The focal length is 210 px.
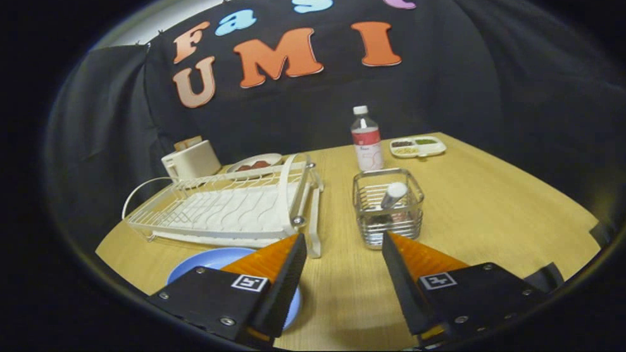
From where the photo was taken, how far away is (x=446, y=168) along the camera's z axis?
0.406 metres

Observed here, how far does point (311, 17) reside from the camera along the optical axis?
529 mm

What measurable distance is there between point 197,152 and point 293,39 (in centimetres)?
57.1

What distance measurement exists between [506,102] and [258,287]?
986 millimetres

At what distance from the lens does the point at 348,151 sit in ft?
2.053

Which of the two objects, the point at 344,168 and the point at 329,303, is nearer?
the point at 329,303

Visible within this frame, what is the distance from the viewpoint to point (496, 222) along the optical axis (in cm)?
21.2

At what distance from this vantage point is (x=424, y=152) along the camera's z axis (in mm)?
479

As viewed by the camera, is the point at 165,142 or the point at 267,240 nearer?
the point at 267,240

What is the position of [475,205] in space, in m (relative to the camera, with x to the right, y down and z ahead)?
(0.268, 0.061, 0.264)

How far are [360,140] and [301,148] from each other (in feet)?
1.346

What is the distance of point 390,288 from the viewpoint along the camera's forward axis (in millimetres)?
184

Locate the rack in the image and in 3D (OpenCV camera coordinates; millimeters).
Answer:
(224, 208), at (-206, 87, 444)

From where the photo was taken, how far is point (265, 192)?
0.478m

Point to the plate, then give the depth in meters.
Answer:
[205,262], 0.260 meters

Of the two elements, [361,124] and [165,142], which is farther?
[165,142]

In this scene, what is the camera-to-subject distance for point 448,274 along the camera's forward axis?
69 mm

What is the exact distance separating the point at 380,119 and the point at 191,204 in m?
0.693

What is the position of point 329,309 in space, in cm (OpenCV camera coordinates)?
(1.2, 16.6, 18.0)
